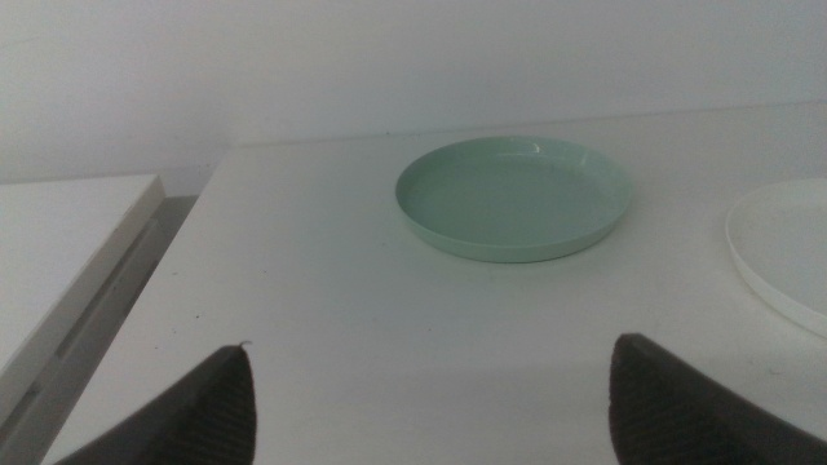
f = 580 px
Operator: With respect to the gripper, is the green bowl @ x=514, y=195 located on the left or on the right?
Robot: That's right.
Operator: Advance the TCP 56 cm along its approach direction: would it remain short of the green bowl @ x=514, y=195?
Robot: no
